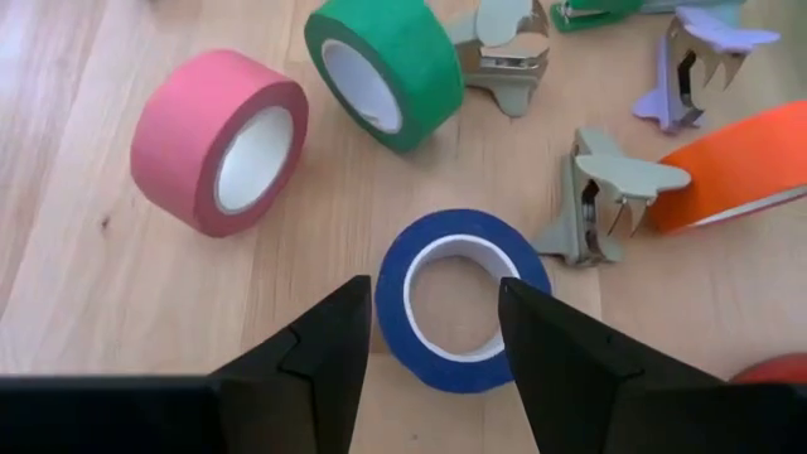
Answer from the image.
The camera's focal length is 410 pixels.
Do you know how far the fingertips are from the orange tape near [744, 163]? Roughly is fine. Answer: The orange tape near [744, 163] is located 4 in from the end effector's fingertips.
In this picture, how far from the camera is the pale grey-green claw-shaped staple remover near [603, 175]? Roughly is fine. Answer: Along the camera's viewing axis, the pale grey-green claw-shaped staple remover near [603, 175] is 5 in out.
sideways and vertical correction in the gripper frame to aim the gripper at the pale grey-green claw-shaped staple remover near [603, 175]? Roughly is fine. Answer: The alignment correction needed for the pale grey-green claw-shaped staple remover near [603, 175] in the gripper's own frame is 2 in right and 1 in up.
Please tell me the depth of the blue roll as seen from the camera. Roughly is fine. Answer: From the lens, the blue roll is about 6 in away.
